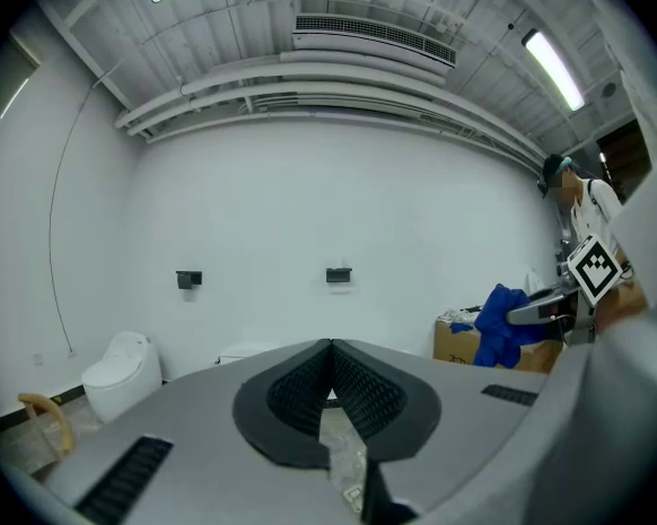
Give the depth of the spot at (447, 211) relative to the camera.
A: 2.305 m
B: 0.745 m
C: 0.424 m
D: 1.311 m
D

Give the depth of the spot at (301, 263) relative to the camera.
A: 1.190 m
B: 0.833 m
A

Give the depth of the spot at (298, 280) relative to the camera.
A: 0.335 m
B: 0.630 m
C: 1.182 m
C

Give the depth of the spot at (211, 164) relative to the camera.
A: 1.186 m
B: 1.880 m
A

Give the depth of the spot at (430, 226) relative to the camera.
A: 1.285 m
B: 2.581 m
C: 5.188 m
A

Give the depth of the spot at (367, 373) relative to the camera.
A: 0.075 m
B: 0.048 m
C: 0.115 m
A

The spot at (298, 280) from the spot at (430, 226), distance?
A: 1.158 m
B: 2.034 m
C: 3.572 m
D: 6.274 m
A

